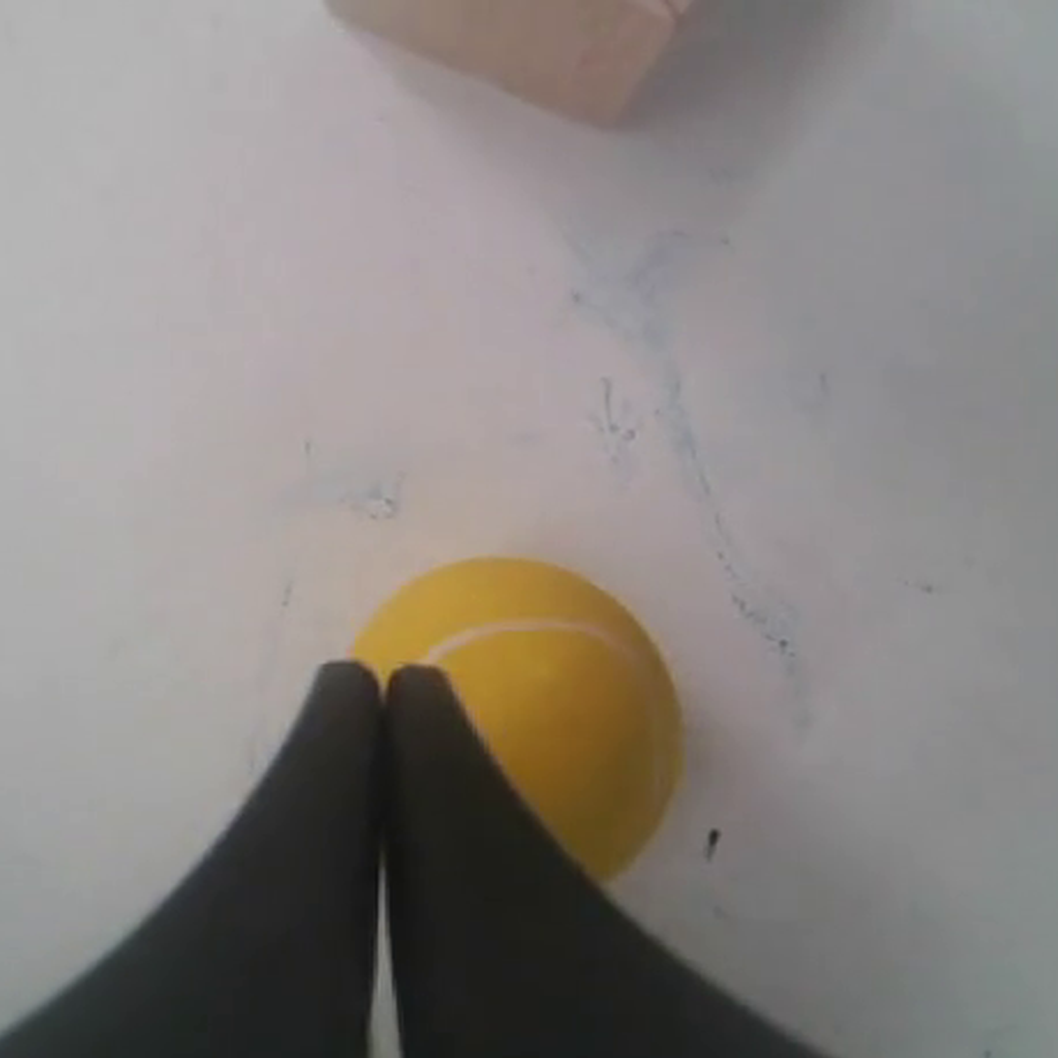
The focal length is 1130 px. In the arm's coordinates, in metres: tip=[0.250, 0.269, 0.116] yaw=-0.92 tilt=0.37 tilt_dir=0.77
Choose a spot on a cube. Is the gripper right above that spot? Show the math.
Cube: pixel (545, 49)
Spot straight below the gripper: (399, 671)
Error right in the image: about 0.024 m
Error up in the image: about 0.114 m
Image right, in the arm's axes = (cos(yaw), sin(yaw)) = (cos(-0.92), sin(-0.92)) = (0.606, -0.796)
Image up, in the arm's axes = (-sin(yaw), cos(yaw)) = (0.796, 0.606)
Move = error right * image right + error up * image up = 0.024 * (0.606, -0.796) + 0.114 * (0.796, 0.606) = (0.105, 0.050) m
Target = tip + move = (0.250, 0.269) + (0.105, 0.050) = (0.355, 0.319) m
Distance to move = sqrt(0.105^2 + 0.050^2) = 0.116 m
Lined up (within 0.02 m)? 0.116 >= 0.02, so no
